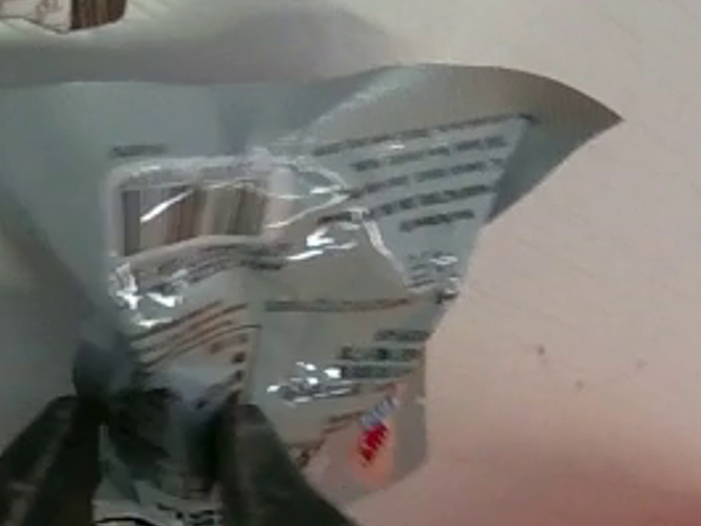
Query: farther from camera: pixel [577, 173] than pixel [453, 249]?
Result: yes
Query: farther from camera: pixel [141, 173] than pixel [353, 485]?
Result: no
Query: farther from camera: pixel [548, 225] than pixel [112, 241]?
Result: yes
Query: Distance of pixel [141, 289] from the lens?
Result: 12.4 cm
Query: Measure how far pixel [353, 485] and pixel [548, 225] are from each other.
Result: 6.6 cm
